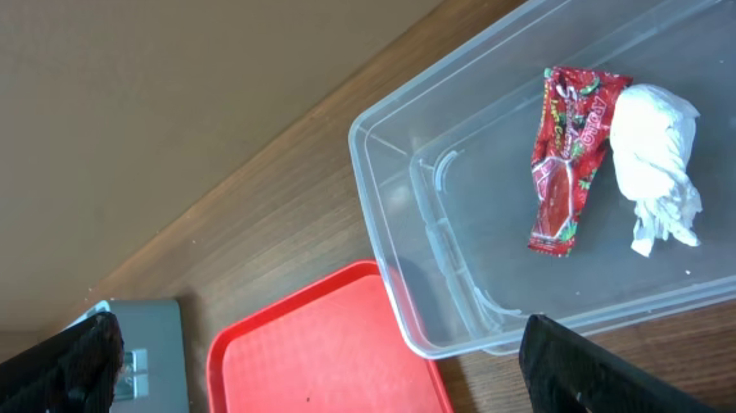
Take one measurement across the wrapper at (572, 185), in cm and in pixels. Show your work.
True size ~ 13.4 cm
Edge pixels: (562, 255), (589, 70)
Apparent size = sqrt((589 - 562)**2 + (255 - 70)**2) = 187 px
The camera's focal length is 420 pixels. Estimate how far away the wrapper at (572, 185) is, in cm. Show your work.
Distance from the camera = focal length * true size / apparent size = 420 * 13.4 / 187 = 30.1 cm
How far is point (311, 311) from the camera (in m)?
0.445
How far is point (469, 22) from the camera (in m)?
0.400
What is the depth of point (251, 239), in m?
0.540
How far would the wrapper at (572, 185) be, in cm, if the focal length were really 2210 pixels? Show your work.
Distance from the camera = focal length * true size / apparent size = 2210 * 13.4 / 187 = 158.4 cm
